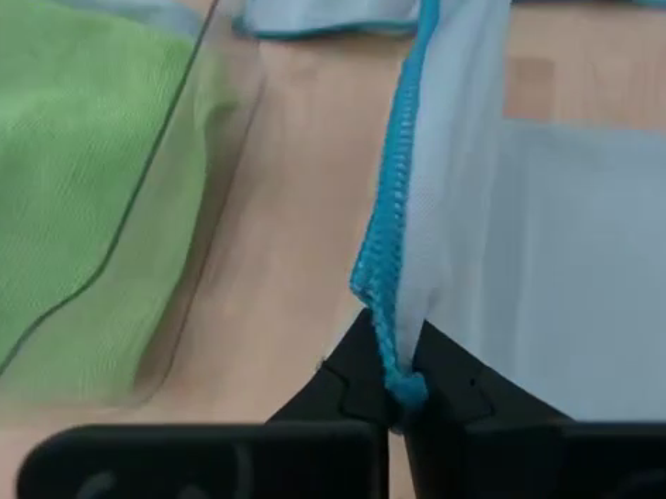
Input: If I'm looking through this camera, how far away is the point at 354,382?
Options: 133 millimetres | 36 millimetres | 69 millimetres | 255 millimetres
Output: 69 millimetres
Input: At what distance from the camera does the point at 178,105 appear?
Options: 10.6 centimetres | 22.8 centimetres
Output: 22.8 centimetres
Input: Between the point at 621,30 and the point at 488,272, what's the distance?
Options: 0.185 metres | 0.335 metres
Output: 0.185 metres
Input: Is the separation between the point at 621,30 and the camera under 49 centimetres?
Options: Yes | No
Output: Yes
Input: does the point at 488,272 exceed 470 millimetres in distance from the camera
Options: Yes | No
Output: No
